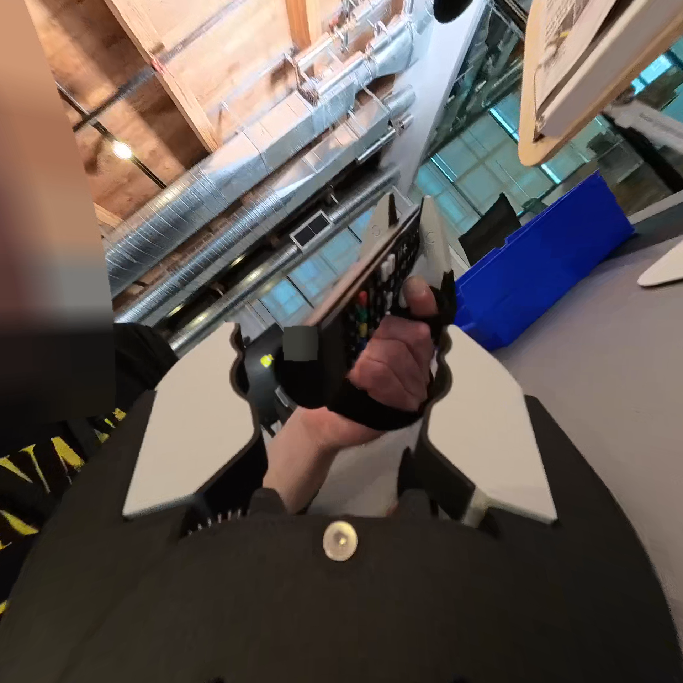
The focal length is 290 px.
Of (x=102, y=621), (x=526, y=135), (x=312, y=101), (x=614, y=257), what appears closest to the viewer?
(x=102, y=621)

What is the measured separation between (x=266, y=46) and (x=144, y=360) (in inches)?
137.35

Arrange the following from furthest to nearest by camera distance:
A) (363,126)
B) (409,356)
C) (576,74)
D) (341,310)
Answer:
(363,126)
(576,74)
(409,356)
(341,310)

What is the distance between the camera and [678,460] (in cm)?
12.5

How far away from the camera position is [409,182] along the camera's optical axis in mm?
4812

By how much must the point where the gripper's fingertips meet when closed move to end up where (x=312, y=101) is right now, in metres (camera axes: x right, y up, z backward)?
(-0.279, 2.269, -2.581)

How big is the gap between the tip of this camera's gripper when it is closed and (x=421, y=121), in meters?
4.710

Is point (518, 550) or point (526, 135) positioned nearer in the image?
point (518, 550)

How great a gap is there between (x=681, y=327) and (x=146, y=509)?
300mm

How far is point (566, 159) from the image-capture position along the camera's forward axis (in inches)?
191.15

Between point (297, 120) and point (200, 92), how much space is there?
33.33 inches

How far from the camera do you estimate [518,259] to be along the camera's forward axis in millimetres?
385

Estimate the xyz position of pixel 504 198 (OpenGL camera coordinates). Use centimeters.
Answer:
(66.2, 58.1, -116.6)

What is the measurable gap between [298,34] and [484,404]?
372.8cm

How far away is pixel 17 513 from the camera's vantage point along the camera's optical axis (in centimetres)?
19.9

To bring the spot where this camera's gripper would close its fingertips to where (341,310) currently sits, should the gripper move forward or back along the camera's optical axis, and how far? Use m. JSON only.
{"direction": "back", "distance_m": 0.034}

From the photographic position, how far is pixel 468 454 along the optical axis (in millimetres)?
69

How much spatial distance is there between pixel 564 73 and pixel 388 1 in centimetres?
358.7

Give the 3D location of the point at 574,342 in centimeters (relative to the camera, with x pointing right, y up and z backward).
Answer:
(22.0, -0.1, -27.0)

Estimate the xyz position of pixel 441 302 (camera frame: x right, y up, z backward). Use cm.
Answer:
(7.4, 2.9, -21.3)

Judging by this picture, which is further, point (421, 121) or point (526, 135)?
point (421, 121)

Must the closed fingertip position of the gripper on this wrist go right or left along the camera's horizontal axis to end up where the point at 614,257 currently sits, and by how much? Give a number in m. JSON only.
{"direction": "right", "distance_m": 0.362}

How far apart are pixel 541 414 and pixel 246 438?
8.0 cm

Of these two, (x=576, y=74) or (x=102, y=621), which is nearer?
(x=102, y=621)

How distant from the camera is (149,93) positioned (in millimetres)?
2246

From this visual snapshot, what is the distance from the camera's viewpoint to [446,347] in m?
0.108

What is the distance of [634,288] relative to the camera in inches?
10.96
